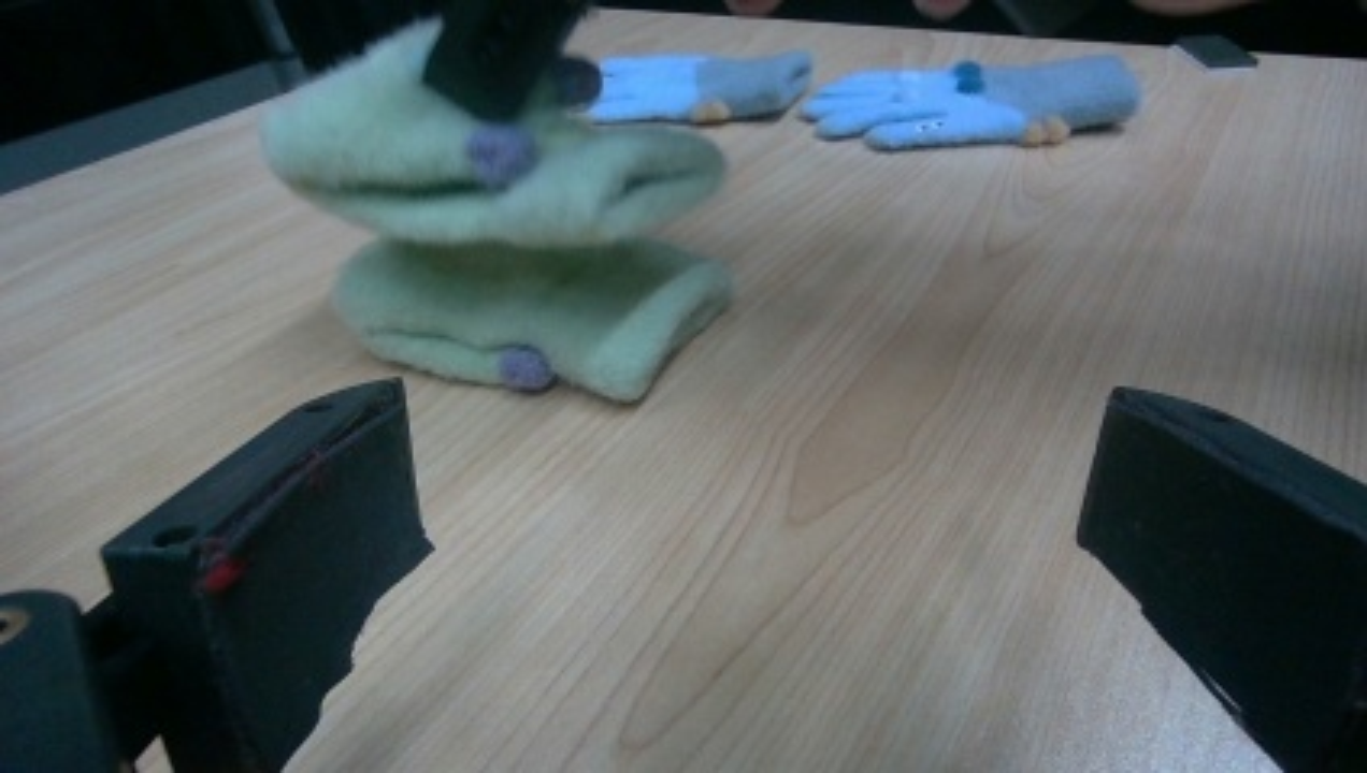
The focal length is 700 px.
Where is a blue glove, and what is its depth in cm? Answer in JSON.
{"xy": [972, 104], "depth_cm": 30.5}
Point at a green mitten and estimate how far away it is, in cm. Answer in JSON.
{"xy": [504, 314], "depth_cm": 19.9}
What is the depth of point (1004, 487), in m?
0.160
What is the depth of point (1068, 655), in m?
0.129
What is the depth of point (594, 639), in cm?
14.1
